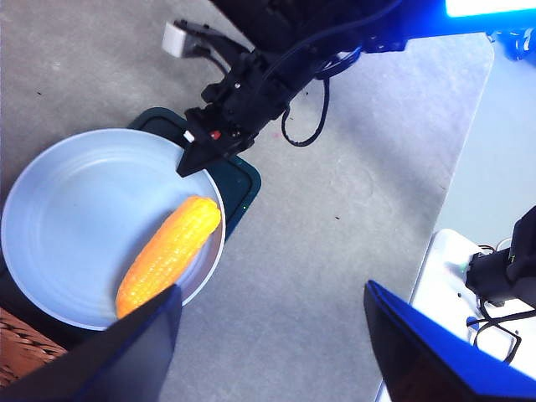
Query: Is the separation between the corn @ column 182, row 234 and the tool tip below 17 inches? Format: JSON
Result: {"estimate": true}
